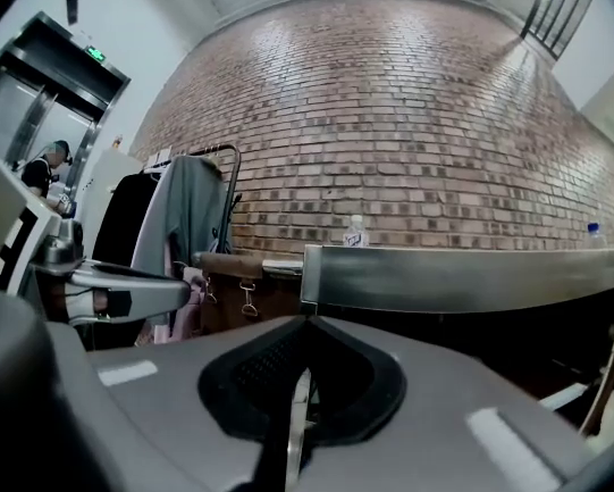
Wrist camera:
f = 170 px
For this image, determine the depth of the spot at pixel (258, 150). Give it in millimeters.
About 851 mm

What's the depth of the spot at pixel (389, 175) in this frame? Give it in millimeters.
About 655 mm

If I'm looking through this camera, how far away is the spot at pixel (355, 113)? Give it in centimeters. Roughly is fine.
About 72 cm

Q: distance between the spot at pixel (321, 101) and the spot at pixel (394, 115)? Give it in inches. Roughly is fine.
About 16 in

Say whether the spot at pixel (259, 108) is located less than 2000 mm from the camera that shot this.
Yes

